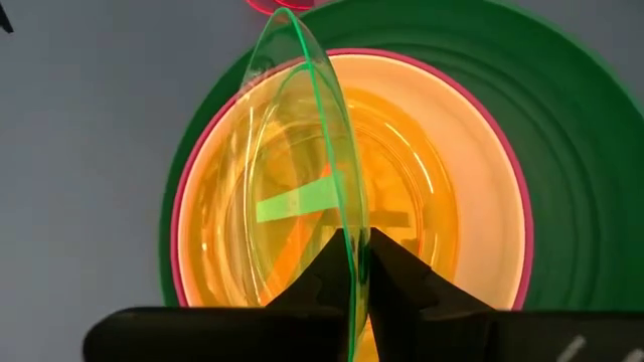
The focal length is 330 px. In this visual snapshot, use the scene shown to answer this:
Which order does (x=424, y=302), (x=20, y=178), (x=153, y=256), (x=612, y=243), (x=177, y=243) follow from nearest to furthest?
(x=424, y=302) < (x=612, y=243) < (x=177, y=243) < (x=153, y=256) < (x=20, y=178)

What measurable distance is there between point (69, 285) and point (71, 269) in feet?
0.040

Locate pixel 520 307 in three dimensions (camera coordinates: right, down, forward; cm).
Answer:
(8.8, 5.5, 14.4)

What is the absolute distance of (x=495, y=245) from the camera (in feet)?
0.491

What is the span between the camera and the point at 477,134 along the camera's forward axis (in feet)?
0.527

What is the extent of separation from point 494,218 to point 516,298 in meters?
0.036

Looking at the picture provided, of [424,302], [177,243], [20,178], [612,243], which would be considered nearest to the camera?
[424,302]

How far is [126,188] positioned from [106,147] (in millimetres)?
49

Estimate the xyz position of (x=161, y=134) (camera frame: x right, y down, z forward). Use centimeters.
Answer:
(-13.5, -4.1, 26.7)

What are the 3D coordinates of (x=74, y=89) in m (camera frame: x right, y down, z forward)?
(-0.245, -0.092, 0.315)

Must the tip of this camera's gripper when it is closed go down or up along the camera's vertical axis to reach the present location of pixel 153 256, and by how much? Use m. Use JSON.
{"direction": "down", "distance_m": 0.036}

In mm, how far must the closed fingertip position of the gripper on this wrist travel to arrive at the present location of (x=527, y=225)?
88

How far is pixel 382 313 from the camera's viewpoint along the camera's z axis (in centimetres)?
7.9

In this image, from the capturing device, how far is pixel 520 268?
0.469ft

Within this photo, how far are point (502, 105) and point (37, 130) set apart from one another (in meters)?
0.409

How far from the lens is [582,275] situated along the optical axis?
0.470ft

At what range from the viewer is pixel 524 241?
0.473 feet

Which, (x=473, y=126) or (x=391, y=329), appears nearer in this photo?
(x=391, y=329)

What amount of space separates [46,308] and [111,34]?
0.255 meters

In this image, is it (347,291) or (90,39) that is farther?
(90,39)

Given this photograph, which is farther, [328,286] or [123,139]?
[123,139]

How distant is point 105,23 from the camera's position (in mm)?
320

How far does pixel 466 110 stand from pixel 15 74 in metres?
0.456

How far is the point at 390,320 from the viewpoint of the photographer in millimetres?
73

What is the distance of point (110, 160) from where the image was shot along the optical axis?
281 millimetres

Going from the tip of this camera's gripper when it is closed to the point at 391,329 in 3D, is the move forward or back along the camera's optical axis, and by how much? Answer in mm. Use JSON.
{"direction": "back", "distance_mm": 37}

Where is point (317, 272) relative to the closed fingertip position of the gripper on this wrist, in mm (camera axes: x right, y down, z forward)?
(-12, 0, -37)
